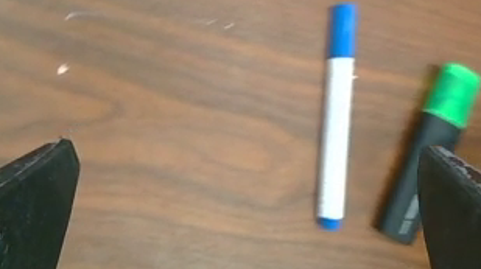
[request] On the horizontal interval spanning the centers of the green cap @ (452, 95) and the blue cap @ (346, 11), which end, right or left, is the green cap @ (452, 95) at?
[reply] Right
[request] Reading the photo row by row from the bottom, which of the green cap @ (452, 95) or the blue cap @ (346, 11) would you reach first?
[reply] The green cap
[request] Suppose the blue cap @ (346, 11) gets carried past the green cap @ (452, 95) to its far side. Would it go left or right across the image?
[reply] Right
